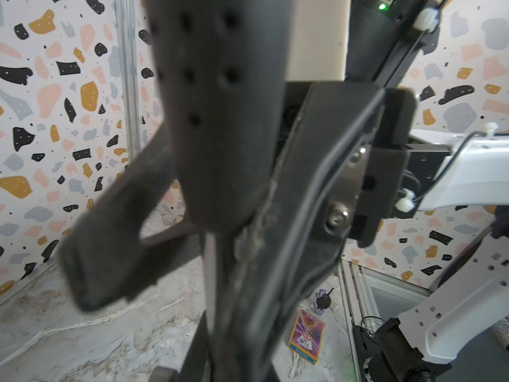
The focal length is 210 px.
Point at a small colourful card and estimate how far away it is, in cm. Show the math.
Pixel: (308, 332)
Endpoints: (301, 356), (314, 316)
Size in the image = √((314 − 301)² + (356 − 316)²) = 42 px
Physical size ≈ 8.5 cm
Distance = focal length × physical size ÷ size in the image = 210 × 8.5 ÷ 42 = 42.5 cm
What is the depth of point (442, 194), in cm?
16.9
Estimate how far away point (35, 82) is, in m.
0.422
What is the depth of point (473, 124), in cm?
46.3
